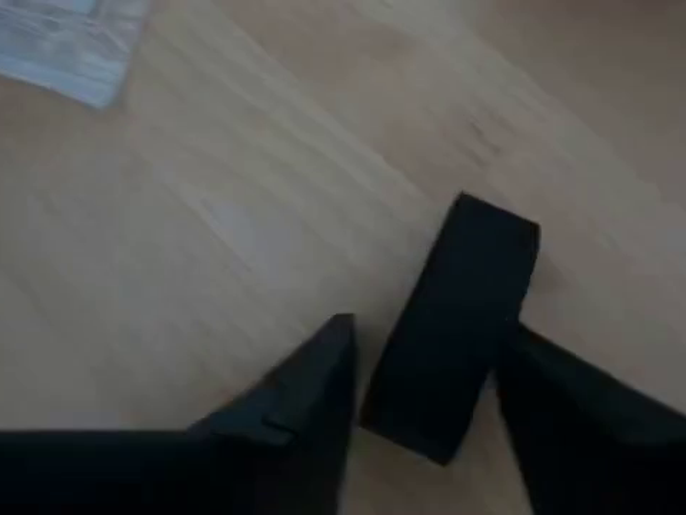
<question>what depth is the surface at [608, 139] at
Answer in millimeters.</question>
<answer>118 mm</answer>
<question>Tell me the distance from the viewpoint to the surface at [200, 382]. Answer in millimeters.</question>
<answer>112 mm</answer>
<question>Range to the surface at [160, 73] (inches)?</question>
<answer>5.0 in</answer>
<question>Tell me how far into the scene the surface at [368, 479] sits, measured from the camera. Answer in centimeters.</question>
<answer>10.6 cm</answer>
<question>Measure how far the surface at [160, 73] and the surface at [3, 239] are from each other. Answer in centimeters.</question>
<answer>5.8 cm</answer>
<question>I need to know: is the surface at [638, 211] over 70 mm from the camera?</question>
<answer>yes</answer>
